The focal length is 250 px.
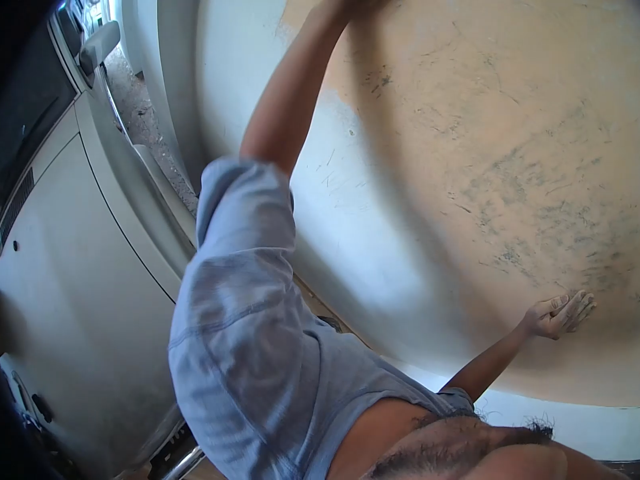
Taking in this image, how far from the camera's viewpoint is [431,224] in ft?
1.313

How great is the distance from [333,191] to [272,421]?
495 millimetres

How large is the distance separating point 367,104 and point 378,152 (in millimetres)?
87

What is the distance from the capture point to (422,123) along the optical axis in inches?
11.00

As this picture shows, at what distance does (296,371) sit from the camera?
16.8 centimetres

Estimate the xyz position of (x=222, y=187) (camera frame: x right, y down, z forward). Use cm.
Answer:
(-10.4, -5.4, 24.0)

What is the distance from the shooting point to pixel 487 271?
0.360 m

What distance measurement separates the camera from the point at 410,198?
400 millimetres

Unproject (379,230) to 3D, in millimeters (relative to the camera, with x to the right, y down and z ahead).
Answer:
(133, -21, 537)

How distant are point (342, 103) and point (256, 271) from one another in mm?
303

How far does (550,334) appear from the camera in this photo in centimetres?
24.2

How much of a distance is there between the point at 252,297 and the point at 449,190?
11.94 inches

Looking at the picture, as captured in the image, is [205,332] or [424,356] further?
[424,356]

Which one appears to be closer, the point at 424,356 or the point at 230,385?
the point at 230,385

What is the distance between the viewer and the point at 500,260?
1.052ft

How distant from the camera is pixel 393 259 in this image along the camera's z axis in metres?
0.567

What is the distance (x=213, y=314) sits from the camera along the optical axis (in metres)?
0.160

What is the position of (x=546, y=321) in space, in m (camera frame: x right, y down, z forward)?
(0.359, 0.135, 0.250)

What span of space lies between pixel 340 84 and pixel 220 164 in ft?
0.728

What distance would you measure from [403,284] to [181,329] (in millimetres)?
566
